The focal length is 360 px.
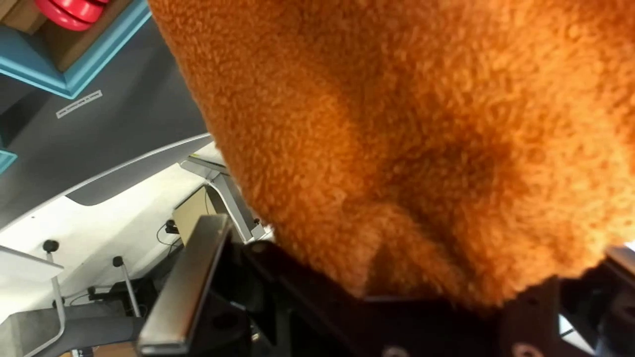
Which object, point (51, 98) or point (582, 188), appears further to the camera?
point (51, 98)

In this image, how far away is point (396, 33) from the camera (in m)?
0.091

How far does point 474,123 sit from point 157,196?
6.082ft

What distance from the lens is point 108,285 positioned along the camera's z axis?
2.188 m

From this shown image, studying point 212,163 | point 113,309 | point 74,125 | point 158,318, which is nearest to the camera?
point 158,318

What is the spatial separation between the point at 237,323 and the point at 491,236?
0.215ft

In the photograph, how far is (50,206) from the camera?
1.455 metres

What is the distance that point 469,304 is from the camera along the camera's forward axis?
91 mm

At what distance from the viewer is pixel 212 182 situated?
177.6cm

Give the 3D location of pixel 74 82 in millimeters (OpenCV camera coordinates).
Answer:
(-248, -99, 372)

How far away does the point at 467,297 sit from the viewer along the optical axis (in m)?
0.091

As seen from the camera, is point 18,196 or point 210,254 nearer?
point 210,254

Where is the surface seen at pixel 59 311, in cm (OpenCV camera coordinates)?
(-108.6, 55.9, 153.8)

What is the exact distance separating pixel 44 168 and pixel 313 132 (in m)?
0.470

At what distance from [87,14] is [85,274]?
2.051 m

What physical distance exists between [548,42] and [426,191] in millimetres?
45

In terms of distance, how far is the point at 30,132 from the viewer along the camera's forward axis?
513mm

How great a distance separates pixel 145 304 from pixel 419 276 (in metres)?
2.530

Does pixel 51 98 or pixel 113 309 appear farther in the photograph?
pixel 113 309

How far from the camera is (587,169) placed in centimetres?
8.4

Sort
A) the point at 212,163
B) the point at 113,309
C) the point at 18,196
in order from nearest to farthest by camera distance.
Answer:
1. the point at 18,196
2. the point at 212,163
3. the point at 113,309

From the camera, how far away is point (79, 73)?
0.370 meters

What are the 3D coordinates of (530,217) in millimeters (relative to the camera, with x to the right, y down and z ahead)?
(50, 9, 86)
